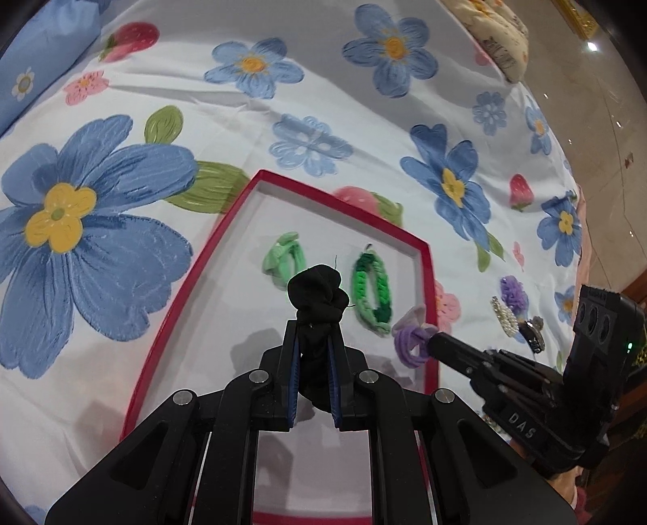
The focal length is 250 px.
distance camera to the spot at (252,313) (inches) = 7
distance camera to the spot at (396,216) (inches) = 12
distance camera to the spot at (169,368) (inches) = 5
